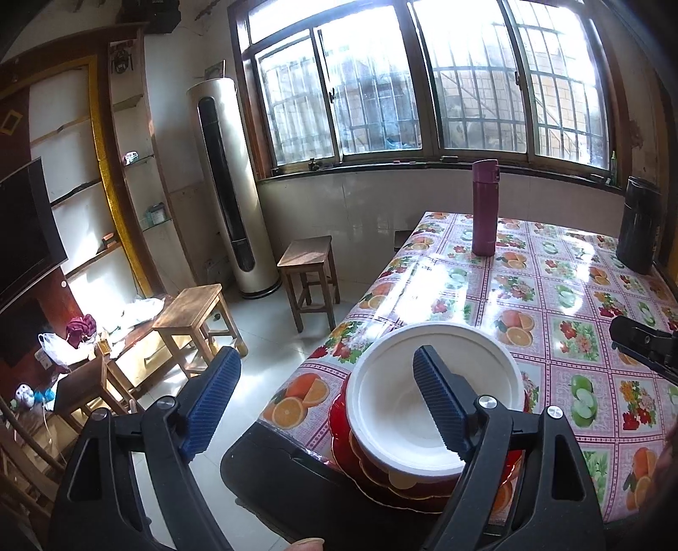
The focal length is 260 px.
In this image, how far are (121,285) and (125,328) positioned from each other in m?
0.353

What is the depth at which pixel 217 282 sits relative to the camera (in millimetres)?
2089

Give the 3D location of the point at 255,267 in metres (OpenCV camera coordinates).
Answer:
(-0.539, -0.079, 1.968)

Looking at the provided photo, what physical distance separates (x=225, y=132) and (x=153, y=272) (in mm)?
1097

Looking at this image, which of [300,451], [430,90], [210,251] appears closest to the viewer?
[300,451]

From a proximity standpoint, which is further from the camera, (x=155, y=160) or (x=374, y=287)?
(x=155, y=160)

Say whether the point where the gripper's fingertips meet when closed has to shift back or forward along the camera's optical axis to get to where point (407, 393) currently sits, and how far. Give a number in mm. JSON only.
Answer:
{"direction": "forward", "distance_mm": 100}

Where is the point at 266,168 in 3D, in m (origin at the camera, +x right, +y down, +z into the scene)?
(-0.481, -0.889, 1.952)

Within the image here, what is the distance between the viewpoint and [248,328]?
67.52 inches

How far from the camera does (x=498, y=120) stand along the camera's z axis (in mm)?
1104

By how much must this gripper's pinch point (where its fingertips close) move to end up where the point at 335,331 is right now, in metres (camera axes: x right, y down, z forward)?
(0.016, 0.051, 0.281)

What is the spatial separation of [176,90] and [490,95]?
218.6cm

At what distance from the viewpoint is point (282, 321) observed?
1.722 metres

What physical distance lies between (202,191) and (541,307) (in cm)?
220.0

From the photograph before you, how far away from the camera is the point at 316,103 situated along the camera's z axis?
158.8 centimetres

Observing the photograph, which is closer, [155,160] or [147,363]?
[147,363]

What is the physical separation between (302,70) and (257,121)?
55.7 centimetres

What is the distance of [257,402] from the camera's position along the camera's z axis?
45.74 inches

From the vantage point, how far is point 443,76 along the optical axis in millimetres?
1128

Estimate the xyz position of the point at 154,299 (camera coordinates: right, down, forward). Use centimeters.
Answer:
(-112.9, 14.2, 145.8)

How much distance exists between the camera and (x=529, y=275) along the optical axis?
426mm

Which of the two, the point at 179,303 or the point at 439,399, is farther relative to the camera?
the point at 179,303

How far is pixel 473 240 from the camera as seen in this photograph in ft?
1.798

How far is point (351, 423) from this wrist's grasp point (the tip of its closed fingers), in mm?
84

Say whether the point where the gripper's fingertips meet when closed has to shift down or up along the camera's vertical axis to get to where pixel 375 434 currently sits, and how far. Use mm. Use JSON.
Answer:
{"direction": "down", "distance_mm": 94}

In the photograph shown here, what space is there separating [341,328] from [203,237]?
190.4 cm

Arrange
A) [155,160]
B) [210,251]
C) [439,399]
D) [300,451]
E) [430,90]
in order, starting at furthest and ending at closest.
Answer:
[210,251]
[155,160]
[430,90]
[300,451]
[439,399]
